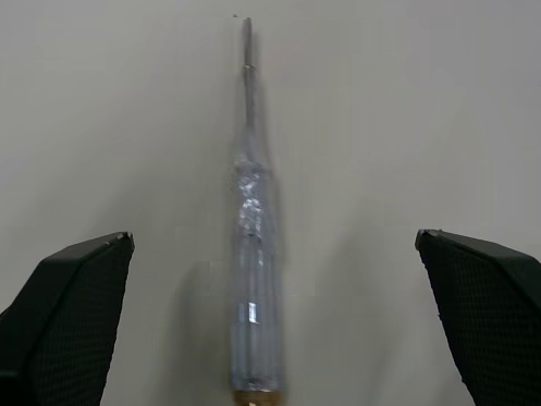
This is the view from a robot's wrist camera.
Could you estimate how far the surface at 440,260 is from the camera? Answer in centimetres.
Approximately 9.5 centimetres.

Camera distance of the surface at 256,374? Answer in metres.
Approximately 0.120 metres.

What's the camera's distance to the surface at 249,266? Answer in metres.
Approximately 0.138 metres.

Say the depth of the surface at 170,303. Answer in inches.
Approximately 5.3 inches.

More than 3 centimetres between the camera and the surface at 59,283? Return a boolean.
True

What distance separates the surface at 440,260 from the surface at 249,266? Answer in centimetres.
Approximately 6.2 centimetres.

